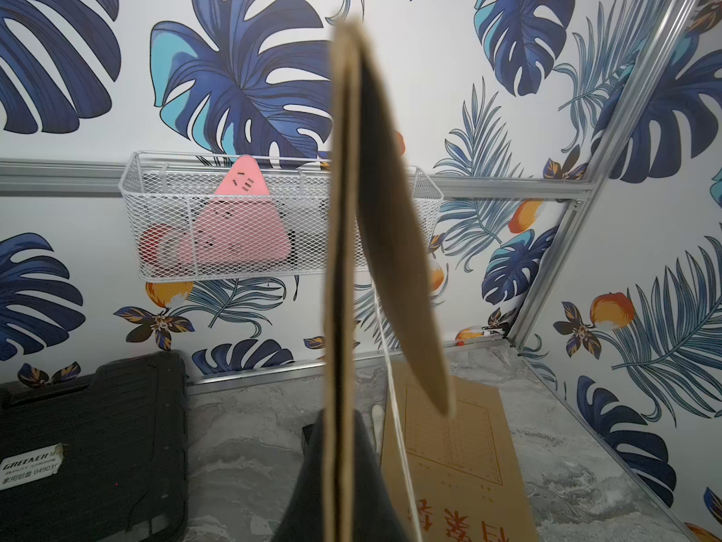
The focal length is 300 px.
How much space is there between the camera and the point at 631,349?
2.122 ft

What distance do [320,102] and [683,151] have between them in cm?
63.5

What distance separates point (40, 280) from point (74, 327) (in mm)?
92

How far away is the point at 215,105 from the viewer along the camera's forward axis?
1.188ft

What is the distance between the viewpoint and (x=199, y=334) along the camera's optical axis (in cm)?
55.7

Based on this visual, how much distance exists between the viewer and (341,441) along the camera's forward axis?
7.7 cm

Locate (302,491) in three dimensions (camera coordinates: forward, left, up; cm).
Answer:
(6.5, 1.3, -4.3)

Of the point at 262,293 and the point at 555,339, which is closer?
the point at 262,293

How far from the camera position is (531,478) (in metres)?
0.562

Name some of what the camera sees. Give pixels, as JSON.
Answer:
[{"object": "white string", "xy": [398, 423]}]

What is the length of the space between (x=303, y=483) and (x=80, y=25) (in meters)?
0.460

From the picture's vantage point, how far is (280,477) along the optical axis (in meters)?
0.479

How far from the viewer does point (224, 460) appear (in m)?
0.481

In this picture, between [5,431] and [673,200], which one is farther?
[673,200]

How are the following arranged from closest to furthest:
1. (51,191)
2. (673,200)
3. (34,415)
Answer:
(51,191), (34,415), (673,200)

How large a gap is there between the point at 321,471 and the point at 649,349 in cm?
78.7

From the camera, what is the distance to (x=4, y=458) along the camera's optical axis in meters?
0.361

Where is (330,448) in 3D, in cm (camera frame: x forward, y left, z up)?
(7.6, 0.8, -4.0)
